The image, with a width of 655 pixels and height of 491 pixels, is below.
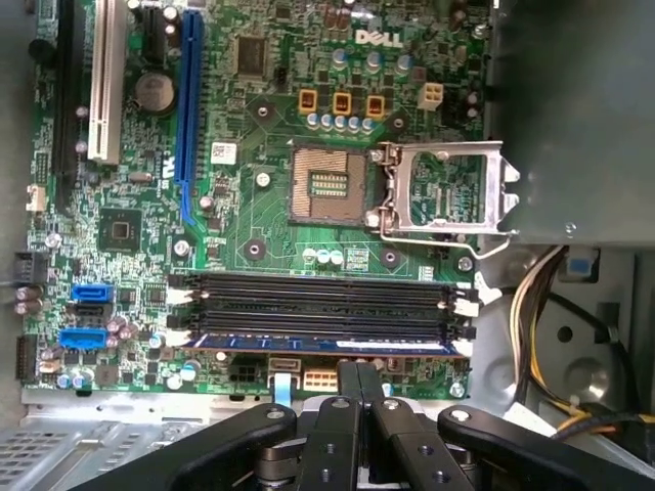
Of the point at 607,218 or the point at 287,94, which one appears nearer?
the point at 607,218

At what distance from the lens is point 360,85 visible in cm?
22.2

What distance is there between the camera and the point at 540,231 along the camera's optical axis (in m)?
0.184

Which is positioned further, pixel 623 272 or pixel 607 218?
pixel 623 272

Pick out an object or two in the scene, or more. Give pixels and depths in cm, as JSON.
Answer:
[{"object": "open processor socket", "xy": [328, 184], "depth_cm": 22.1}, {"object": "ram", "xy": [328, 345], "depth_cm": 20.5}, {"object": "green motherboard", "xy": [257, 235], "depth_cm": 22.0}]

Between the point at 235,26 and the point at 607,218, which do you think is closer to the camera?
the point at 607,218

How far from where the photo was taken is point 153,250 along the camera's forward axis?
216mm

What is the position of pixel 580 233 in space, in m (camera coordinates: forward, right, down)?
(0.157, 0.099, -0.007)

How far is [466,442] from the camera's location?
0.333ft

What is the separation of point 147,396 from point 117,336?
41 millimetres

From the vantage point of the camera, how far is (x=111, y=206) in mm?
214

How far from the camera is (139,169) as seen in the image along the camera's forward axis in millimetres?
215

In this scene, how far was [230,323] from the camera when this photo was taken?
21.4 centimetres

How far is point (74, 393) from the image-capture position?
22.3 cm

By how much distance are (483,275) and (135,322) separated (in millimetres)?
199

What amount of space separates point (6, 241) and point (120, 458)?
0.120m

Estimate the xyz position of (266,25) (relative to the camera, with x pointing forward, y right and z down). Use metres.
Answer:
(0.218, -0.034, -0.122)

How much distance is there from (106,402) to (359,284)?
15.7 centimetres
